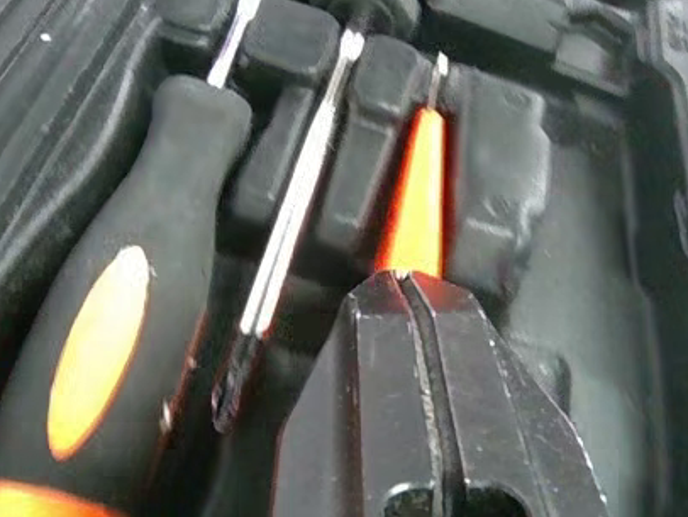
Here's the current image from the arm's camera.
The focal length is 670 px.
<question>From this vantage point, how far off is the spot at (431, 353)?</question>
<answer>0.071 m</answer>
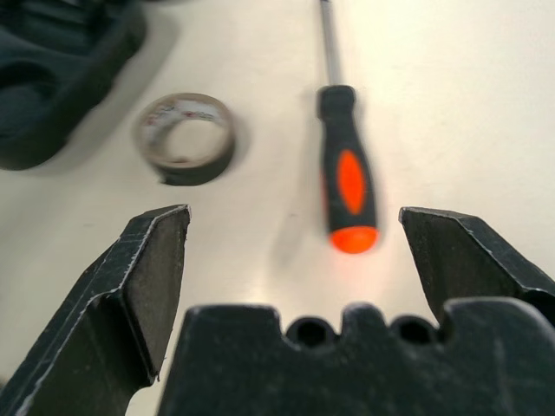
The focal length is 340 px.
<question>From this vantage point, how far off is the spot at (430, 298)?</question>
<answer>0.091 m</answer>
